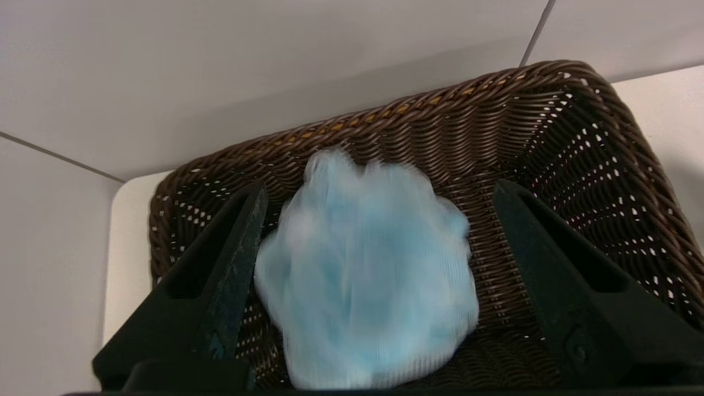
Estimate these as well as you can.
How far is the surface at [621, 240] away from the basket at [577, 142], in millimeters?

64

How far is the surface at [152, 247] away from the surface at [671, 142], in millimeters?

404

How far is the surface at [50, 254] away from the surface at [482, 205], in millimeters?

368

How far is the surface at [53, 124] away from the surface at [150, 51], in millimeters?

128

